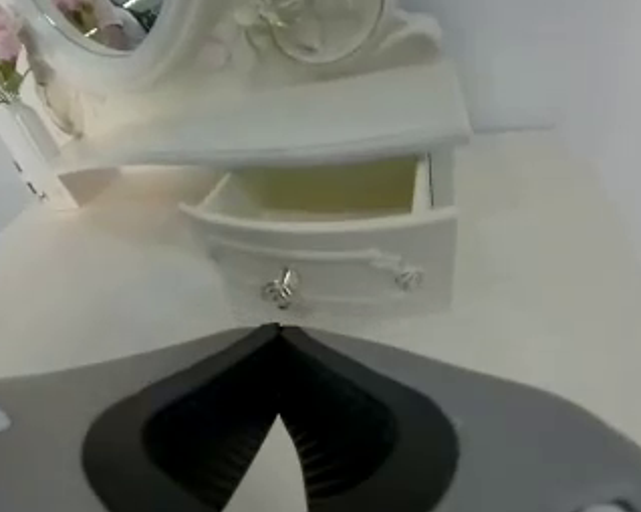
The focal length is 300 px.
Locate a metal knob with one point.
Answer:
[281, 289]

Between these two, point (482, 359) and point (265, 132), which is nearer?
point (482, 359)

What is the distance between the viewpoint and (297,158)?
0.574 ft

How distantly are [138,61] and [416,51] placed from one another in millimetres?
326

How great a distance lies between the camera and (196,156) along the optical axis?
0.706 feet

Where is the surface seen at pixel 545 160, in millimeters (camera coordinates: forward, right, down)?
(245, 212, -78)

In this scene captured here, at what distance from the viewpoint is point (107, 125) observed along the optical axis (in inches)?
16.24

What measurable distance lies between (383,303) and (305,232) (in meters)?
0.064

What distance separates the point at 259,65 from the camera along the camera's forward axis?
26.3 cm

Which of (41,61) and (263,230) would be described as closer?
(263,230)

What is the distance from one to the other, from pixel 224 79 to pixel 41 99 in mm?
433

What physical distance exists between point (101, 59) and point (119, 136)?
0.127 metres

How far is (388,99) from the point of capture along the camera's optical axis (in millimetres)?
194

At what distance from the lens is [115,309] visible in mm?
253

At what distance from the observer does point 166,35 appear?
24.5 centimetres

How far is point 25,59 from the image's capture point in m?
0.310

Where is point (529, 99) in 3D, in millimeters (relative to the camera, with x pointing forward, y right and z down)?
(243, 208, -138)

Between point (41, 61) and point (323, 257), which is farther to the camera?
point (41, 61)
